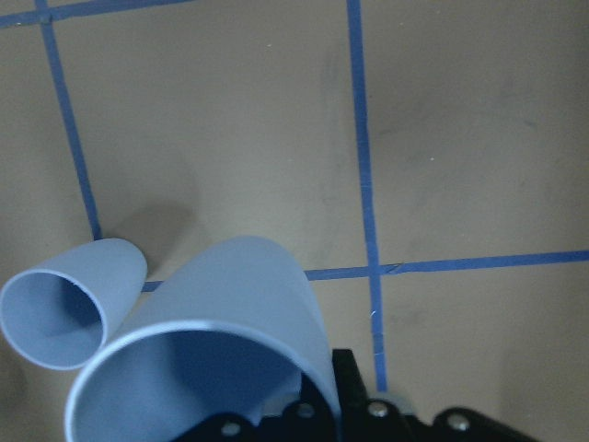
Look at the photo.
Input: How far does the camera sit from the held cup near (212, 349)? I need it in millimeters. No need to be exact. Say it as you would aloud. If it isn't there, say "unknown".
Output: one hundred ninety-six millimetres
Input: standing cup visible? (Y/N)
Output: Y
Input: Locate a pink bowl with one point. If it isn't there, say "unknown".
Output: unknown
